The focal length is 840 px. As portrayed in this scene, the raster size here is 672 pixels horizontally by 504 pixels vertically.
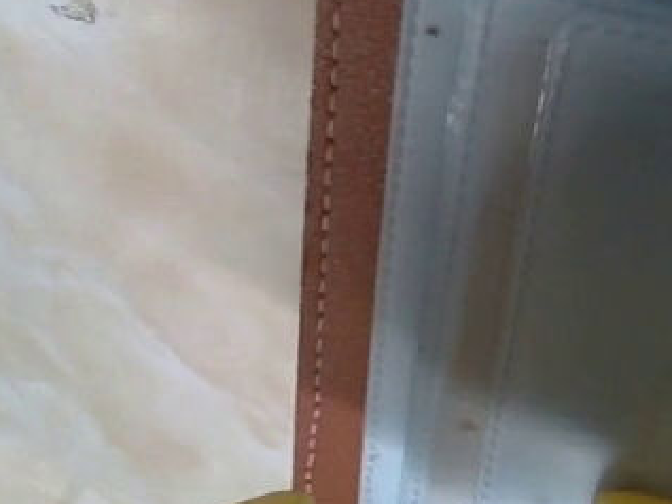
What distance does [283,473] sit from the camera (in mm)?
134

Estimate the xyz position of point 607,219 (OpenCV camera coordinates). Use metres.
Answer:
(0.025, -0.003, 0.074)

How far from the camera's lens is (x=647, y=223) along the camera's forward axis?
0.236 ft

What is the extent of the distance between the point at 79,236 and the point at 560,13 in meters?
0.09

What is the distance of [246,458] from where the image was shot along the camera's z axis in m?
0.14

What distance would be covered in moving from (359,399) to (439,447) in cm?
1.2

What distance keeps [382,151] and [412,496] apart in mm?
46

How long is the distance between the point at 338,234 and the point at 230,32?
0.03 meters

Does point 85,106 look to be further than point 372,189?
Yes

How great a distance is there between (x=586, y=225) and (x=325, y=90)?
3.1 cm

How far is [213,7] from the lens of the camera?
3.88 inches

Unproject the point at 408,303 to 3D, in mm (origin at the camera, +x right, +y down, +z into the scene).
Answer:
(8, 6, 92)

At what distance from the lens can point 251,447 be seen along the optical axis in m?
0.14

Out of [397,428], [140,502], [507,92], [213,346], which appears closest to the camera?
[507,92]

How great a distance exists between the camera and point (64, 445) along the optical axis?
0.16 metres

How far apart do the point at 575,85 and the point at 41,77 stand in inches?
3.11

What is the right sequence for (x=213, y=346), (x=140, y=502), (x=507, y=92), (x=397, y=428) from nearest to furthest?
(x=507, y=92) < (x=397, y=428) < (x=213, y=346) < (x=140, y=502)

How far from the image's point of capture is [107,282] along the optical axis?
13.4cm

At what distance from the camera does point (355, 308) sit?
0.10m

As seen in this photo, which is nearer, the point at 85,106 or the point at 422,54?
the point at 422,54

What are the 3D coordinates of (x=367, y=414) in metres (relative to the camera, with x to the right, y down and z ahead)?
(0.004, 0.020, 0.105)

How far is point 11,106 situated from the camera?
126mm

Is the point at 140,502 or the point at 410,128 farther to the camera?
the point at 140,502
